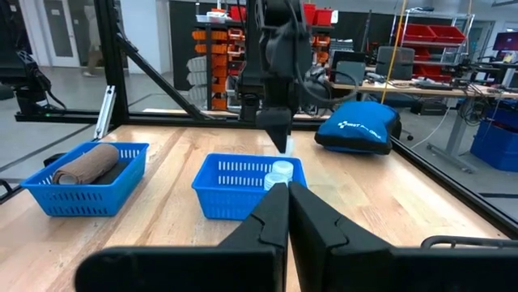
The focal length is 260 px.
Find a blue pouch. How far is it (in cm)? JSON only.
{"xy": [354, 130], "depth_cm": 57.4}
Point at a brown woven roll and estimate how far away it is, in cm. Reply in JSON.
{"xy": [91, 165], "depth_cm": 36.0}
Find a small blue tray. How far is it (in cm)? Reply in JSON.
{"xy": [222, 191], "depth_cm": 33.1}
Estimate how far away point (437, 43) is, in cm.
345.2
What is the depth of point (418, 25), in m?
3.447
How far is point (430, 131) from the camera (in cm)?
322.1
